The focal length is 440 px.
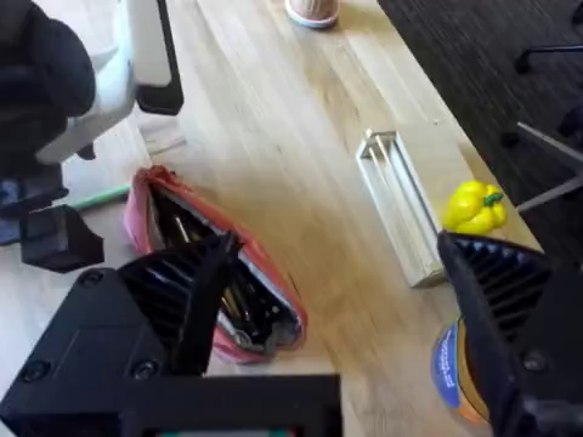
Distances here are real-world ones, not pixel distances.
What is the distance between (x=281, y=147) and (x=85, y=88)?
0.983ft

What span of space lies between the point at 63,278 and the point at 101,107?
0.241m

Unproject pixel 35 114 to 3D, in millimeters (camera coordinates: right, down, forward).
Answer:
(-154, -63, 285)

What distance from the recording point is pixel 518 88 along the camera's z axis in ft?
6.080

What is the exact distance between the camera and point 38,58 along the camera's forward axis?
0.254 m

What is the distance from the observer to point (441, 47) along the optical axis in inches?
74.30

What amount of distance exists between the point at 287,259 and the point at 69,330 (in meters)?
0.383

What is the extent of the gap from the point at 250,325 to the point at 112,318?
0.314 m

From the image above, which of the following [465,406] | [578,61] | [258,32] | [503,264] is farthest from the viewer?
[578,61]

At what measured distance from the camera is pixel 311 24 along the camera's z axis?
0.642 meters

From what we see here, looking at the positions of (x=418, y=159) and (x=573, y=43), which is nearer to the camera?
(x=418, y=159)

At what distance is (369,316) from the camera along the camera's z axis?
488 mm

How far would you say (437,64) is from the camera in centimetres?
184.3

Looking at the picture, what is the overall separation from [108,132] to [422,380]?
0.454 meters

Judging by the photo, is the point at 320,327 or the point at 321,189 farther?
the point at 321,189

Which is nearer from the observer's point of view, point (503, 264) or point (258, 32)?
point (503, 264)

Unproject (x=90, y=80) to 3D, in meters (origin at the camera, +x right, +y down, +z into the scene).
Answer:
(-0.125, -0.087, 0.292)

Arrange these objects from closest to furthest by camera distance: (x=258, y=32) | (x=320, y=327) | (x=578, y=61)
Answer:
(x=320, y=327) < (x=258, y=32) < (x=578, y=61)

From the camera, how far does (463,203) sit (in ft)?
1.430

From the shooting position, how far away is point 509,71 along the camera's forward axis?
188.8 cm

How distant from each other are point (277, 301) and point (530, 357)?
34.2cm

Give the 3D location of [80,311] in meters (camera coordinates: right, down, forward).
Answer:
(-0.059, 0.026, 0.133)

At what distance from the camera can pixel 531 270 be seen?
0.138 meters
